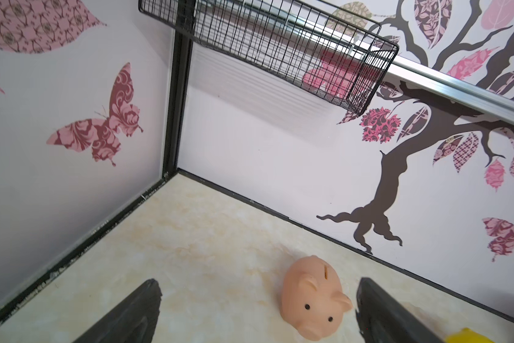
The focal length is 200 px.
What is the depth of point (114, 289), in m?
0.32
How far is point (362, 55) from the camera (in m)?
0.40
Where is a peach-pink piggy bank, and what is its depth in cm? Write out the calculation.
Pixel: (315, 304)
Edges: (290, 324), (336, 273)
Span in the image = sqrt((336 - 290)^2 + (324 - 273)^2) = 69 px
Actual span: about 10.7 cm
Depth = focal length * actual span / span in the image = 200 * 10.7 / 69 = 31.0 cm
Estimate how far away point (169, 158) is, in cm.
58.4
